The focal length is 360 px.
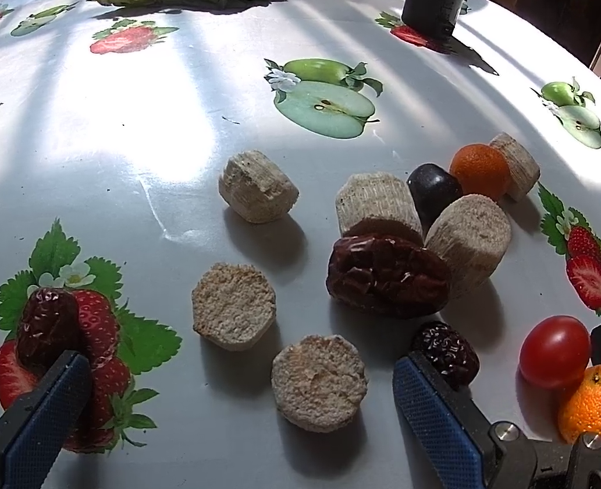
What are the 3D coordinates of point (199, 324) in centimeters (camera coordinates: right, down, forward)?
(-2.9, 2.3, 10.0)

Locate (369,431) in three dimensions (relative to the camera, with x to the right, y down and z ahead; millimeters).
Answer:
(24, 59, 103)

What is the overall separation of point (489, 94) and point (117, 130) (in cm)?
27.0

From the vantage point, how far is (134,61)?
20.5cm

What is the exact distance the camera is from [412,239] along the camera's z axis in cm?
11.8

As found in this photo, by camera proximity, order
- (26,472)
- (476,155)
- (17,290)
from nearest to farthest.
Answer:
(26,472) < (17,290) < (476,155)

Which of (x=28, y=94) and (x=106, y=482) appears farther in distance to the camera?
(x=28, y=94)

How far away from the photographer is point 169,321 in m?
0.114

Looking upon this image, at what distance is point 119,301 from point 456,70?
0.970 feet

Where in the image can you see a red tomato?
(555, 351)

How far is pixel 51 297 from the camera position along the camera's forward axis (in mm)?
94

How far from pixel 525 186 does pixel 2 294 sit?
0.247 m

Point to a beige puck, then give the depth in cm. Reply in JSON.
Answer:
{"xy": [319, 382], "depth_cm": 9.2}

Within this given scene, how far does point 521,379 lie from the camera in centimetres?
11.8

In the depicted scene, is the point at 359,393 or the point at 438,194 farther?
the point at 438,194

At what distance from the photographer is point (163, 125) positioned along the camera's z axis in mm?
168

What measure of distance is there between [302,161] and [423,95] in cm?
11.8

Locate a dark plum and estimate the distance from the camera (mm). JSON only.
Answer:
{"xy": [434, 190], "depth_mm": 141}

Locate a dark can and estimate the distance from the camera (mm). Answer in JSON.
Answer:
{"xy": [431, 6], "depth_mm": 273}

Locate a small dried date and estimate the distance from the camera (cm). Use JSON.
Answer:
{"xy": [446, 352], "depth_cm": 10.7}

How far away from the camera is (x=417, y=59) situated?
0.252 m

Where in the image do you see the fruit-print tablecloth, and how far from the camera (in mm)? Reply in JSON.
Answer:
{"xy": [141, 137], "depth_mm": 161}

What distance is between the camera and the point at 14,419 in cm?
5.7
